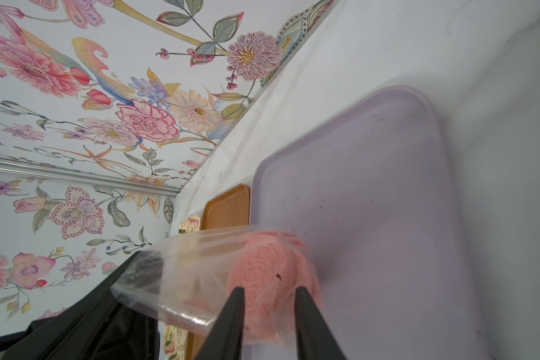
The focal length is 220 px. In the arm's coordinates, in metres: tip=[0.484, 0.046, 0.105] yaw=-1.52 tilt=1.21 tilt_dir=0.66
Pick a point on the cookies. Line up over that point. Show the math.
Cookies: pixel (262, 279)
Going straight down, the gripper lands at: (276, 302)
Gap right in the picture ≈ -0.007 m
Gap up in the picture ≈ 0.009 m
Picture right, in the arm's axes = (cos(yaw), sin(yaw)) = (cos(-1.52), sin(-1.52)) = (0.051, -0.999)
Picture up, in the arm's axes = (-sin(yaw), cos(yaw)) = (0.999, 0.051)
Move = gap right × picture right + gap up × picture up = -0.007 × (0.051, -0.999) + 0.009 × (0.999, 0.051) = (0.009, 0.007) m
Goal = tip + move = (0.484, 0.046) + (0.009, 0.007) = (0.493, 0.053) m
Length of the move = √(0.009² + 0.007²) = 0.011 m
Lined up before moving (within 0.02 m)? 0.011 < 0.02, so yes
